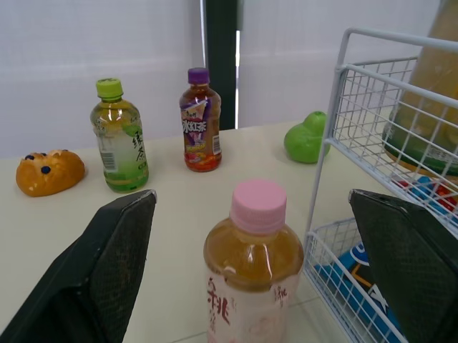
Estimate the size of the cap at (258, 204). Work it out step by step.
True size: about 3.1 cm
Endpoints: (256, 233), (260, 179)
Size in pixels = sqrt((260 - 256)^2 + (233 - 179)^2) = 54 px
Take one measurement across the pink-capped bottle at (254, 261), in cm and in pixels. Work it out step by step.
True size: about 5.7 cm
Endpoints: (205, 261), (303, 261)
Size in pixels = 303 - 205 = 98 px
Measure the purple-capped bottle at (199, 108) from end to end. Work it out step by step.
True size: about 15.8 cm
Endpoints: (199, 68), (201, 171)
Size in pixels = sqrt((201 - 199)^2 + (171 - 68)^2) = 103 px
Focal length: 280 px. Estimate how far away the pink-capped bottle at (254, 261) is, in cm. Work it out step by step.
Depth = focal length * true size / size in pixels = 280 * 5.7 / 98 = 16.3 cm
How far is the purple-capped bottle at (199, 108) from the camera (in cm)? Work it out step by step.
Depth = focal length * true size / size in pixels = 280 * 15.8 / 103 = 43.0 cm
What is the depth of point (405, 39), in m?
0.138
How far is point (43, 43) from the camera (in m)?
0.551
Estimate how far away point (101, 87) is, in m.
0.347
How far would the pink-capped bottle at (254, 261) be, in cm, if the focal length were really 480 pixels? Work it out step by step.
Depth = focal length * true size / size in pixels = 480 * 5.7 / 98 = 27.9 cm
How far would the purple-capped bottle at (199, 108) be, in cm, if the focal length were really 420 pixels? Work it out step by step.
Depth = focal length * true size / size in pixels = 420 * 15.8 / 103 = 64.4 cm
